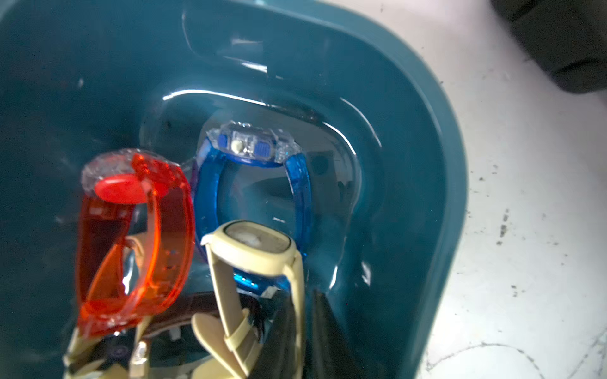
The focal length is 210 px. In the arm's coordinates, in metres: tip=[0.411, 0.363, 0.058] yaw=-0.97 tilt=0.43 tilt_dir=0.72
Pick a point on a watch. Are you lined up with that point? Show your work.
Watch: pixel (241, 144)
Going straight down, the gripper lands at: (301, 306)
Offset right in the image ≈ -0.025 m
Offset up in the image ≈ 0.067 m
Image right, in the arm's axes = (cos(yaw), sin(yaw)) = (cos(-0.97), sin(-0.97)) = (0.565, -0.825)
Image up, in the arm's axes = (-sin(yaw), cos(yaw)) = (0.825, 0.565)
Move = offset right · image right + offset up · image up = -0.025 · (0.565, -0.825) + 0.067 · (0.825, 0.565) = (0.041, 0.058) m
Goal = tip + move = (0.411, 0.363) + (0.041, 0.058) = (0.452, 0.421) m
Distance to move = √(0.041² + 0.058²) = 0.071 m
Lined up (within 0.02 m)? 0.071 ≥ 0.02, so no
